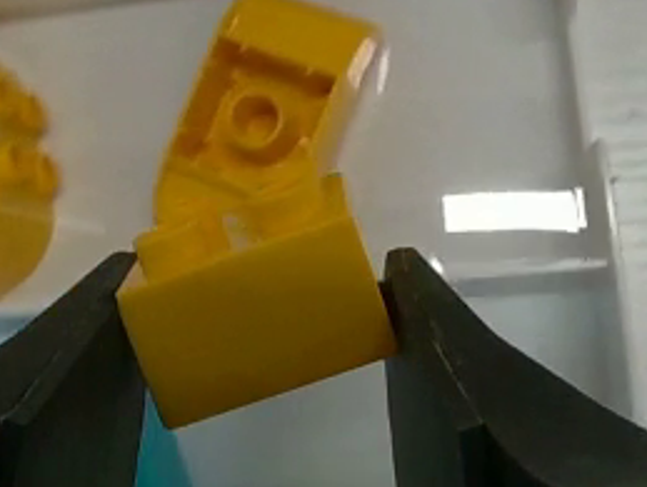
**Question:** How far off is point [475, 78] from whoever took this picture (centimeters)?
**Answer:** 22.7 cm

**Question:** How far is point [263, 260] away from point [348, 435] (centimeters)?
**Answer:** 11.2 cm

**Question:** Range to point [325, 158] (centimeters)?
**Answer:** 21.8 cm

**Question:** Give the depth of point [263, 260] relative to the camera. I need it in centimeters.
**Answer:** 12.3 cm

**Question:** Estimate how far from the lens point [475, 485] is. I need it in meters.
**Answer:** 0.069 m

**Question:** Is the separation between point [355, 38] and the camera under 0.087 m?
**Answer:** No

